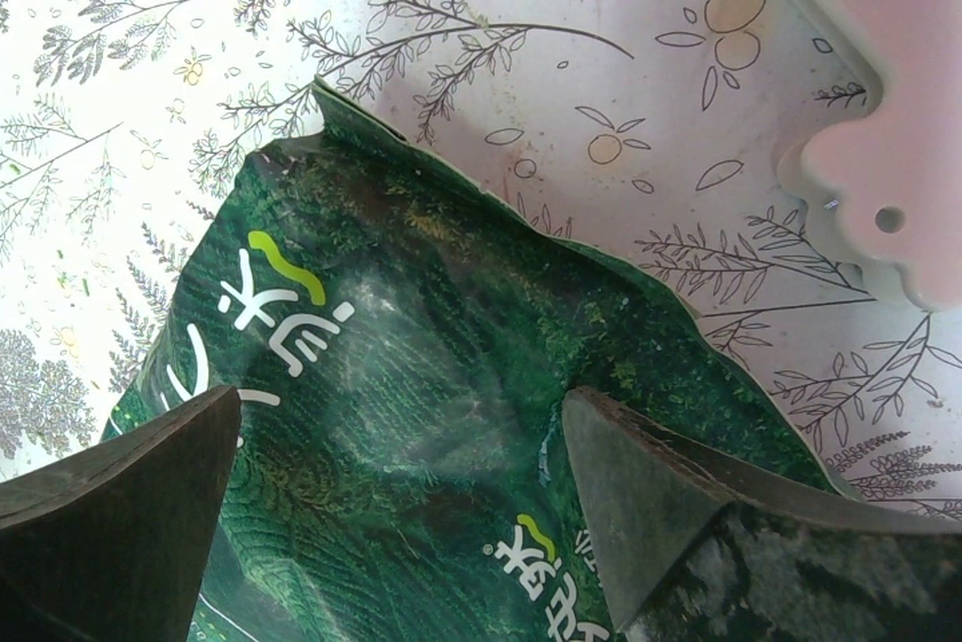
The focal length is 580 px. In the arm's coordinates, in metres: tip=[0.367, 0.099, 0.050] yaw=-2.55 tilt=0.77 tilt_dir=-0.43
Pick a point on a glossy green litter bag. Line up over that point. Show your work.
Glossy green litter bag: pixel (404, 324)
Going straight down, the gripper lands at: (400, 398)
Offset right in the image ≈ 0.003 m
Offset up in the image ≈ 0.021 m
Image right, in the arm's axes = (cos(yaw), sin(yaw)) = (cos(-2.55), sin(-2.55)) = (-0.830, -0.558)
Image up, in the arm's axes = (-sin(yaw), cos(yaw)) = (0.558, -0.830)
Move = offset right × image right + offset up × image up = 0.003 × (-0.830, -0.558) + 0.021 × (0.558, -0.830) = (0.009, -0.019) m
Goal = tip + move = (0.367, 0.099) + (0.009, -0.019) = (0.376, 0.080) m
Length of the move = √(0.009² + (-0.019)²) = 0.021 m
Lined up before moving (within 0.02 m)? 0.021 ≥ 0.02, so no
